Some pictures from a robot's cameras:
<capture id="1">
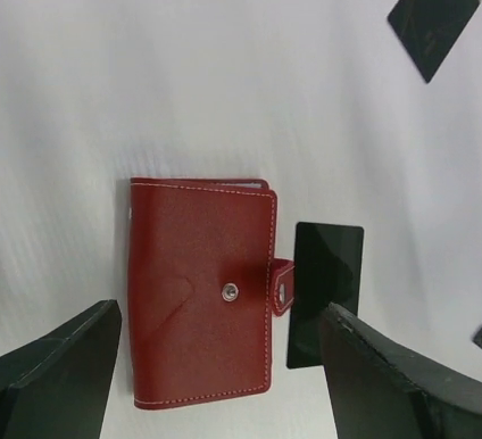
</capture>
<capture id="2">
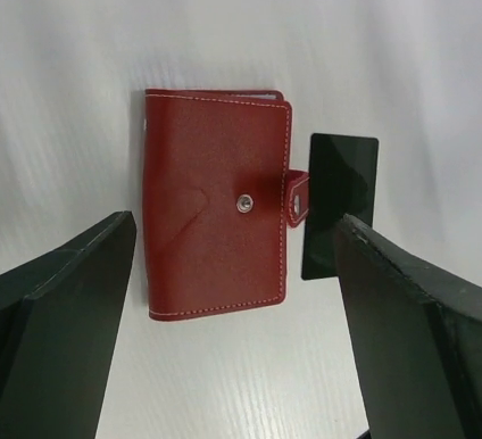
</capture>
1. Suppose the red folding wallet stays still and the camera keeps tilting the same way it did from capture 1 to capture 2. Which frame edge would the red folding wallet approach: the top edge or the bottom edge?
the top edge
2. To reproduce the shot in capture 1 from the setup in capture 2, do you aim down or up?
up
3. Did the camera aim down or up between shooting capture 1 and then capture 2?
down
